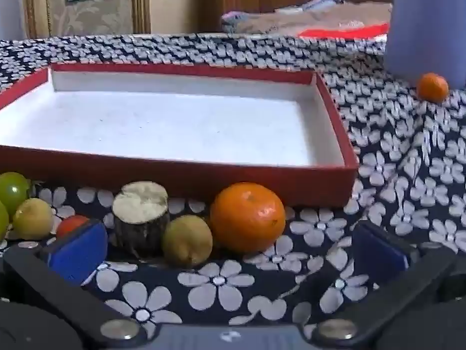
**Which statement about distance from the camera is false: the small orange seen at (246, 215) is nearer or the purple jug is nearer?**
the purple jug is nearer

**After a left-right mirror of this image, would the purple jug sit in the right or left half?**
left

**Viewed from the camera, which direction does the purple jug move if it trades places with the small orange seen at (246, 215): right or left?**
left

**Raising the minimum range of a depth filter until one of the purple jug or the small orange seen at (246, 215) is dropped, which goes first?**
the small orange

